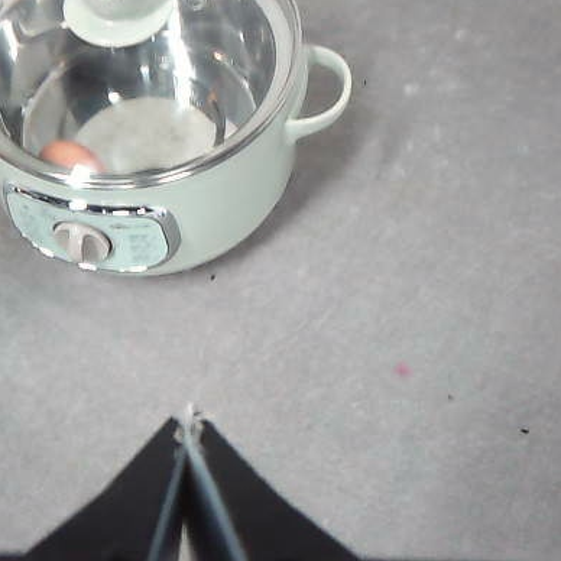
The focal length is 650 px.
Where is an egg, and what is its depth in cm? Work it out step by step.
Location: (64, 148)
Opposite edges: (41, 150), (97, 158)
Apparent size = √((97 - 41)² + (158 - 150)²) = 57 px
Real size ≈ 4.2 cm
Depth = focal length × real size / apparent size = 650 × 4.2 / 57 = 47.9 cm
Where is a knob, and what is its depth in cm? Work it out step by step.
Location: (87, 246)
Opposite edges: (55, 240), (110, 246)
Apparent size = √((110 - 55)² + (246 - 240)²) = 55 px
Real size ≈ 3.8 cm
Depth = focal length × real size / apparent size = 650 × 3.8 / 55 = 44.9 cm
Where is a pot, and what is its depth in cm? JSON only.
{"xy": [129, 91], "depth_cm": 55.3}
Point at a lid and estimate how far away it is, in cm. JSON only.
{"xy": [100, 73], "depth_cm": 53.5}
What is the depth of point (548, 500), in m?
0.432
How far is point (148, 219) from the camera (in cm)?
41.3
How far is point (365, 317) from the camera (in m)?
0.493
